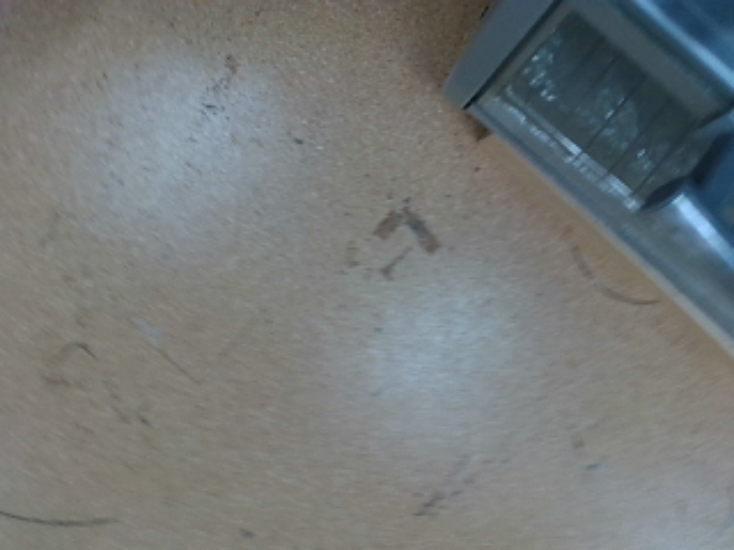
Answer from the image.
I'd like the distance from the camera to the spot at [129, 33]. (in inches) Use a full sentence.
=> From the lens, the spot at [129, 33] is about 19.3 in away.
Compare the depth of the spot at [528, 40] and the spot at [349, 269]. Which is farther? Use a full sentence.
=> Of the spot at [528, 40] and the spot at [349, 269], the more remote from the camera is the spot at [349, 269].
If I'm looking through this camera, how far away is the spot at [193, 143] (inches)? Use a full sentence.
=> As far as I can tell, the spot at [193, 143] is 19.7 in from the camera.
Say the depth of the spot at [535, 363]. (in inches) Use a full sentence.
=> The distance between the lens and the spot at [535, 363] is 20.6 in.
does the spot at [416, 512] exceed 15 in in distance from the camera
Yes or no?
=> Yes.
Quick one: depth of the spot at [388, 301] (inches)? Tell me briefly.
=> The spot at [388, 301] is at a depth of 20.3 in.
Measure the straight-line distance from the spot at [129, 33] to the spot at [349, 269]. (in inches) Use a full sentence.
=> The spot at [129, 33] and the spot at [349, 269] sit about 8.8 in from each other.
